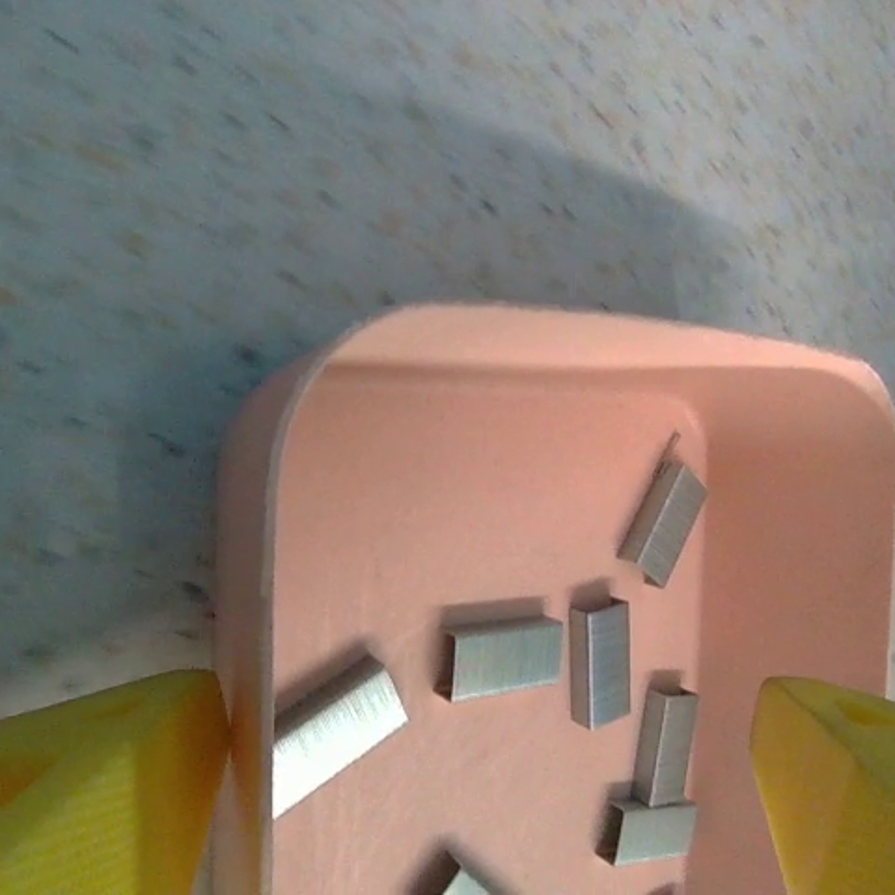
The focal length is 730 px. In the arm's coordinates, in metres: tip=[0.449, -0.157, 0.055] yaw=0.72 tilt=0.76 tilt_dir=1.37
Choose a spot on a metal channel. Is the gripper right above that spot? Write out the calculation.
Metal channel: pixel (330, 728)
Going straight down, the gripper lands at: (349, 637)
Gap right in the image ≈ -0.005 m
Gap up in the image ≈ -0.014 m
Image right, in the arm's axes = (cos(yaw), sin(yaw)) = (cos(0.72), sin(0.72)) = (0.752, 0.659)
Image up, in the arm's axes = (-sin(yaw), cos(yaw)) = (-0.659, 0.752)
Move = gap right * image right + gap up * image up = -0.005 * (0.752, 0.659) + (-0.014) * (-0.659, 0.752) = (0.005, -0.014) m
Target = tip + move = (0.449, -0.157) + (0.005, -0.014) = (0.454, -0.171) m
Distance to move = sqrt(0.005^2 + (-0.014)^2) = 0.015 m
Lined up (within 0.02 m)? 0.015 < 0.02, so yes
